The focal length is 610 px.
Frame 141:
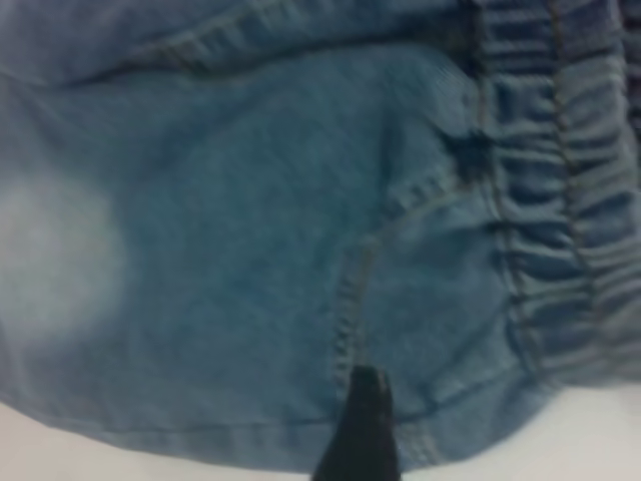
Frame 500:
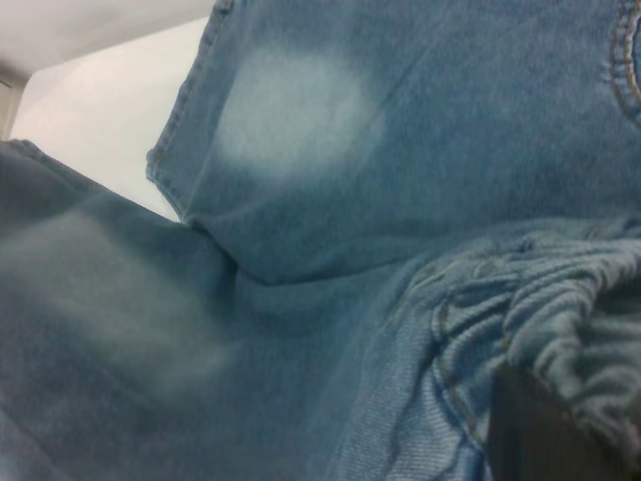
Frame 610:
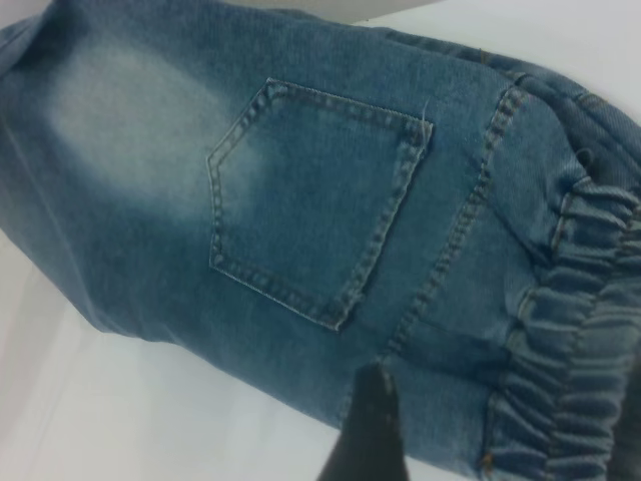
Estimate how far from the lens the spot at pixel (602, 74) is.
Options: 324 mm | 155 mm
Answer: 324 mm
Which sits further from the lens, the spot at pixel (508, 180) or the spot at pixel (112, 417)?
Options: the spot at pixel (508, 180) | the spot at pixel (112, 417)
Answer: the spot at pixel (112, 417)
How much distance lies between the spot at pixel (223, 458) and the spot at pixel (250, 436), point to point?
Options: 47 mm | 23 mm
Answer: 23 mm
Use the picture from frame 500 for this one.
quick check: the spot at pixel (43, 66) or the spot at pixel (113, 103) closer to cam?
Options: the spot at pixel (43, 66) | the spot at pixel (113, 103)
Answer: the spot at pixel (113, 103)
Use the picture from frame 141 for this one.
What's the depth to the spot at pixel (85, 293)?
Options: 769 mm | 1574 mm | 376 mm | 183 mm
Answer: 376 mm
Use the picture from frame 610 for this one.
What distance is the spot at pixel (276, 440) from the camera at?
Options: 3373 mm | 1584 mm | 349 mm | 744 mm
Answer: 349 mm
